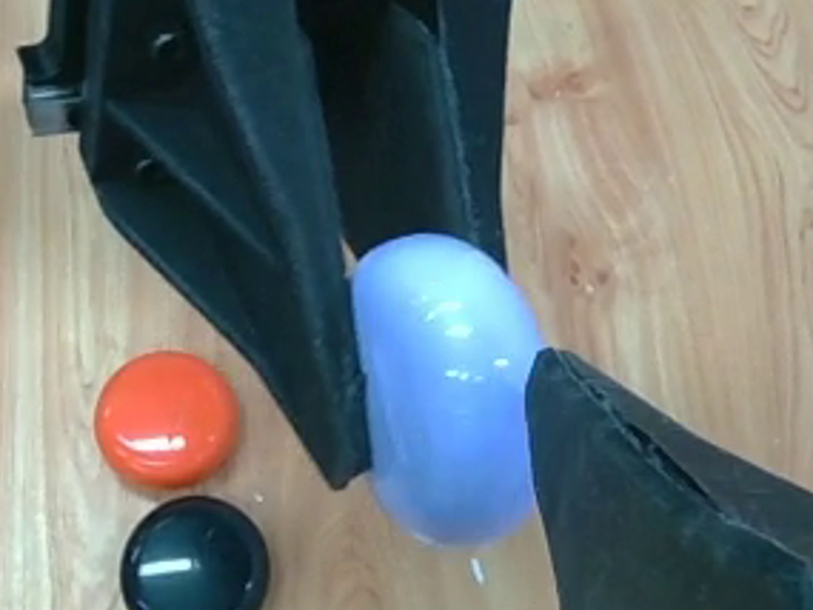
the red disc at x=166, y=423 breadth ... 4.9 centimeters
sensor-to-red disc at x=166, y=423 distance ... 37.9 centimeters
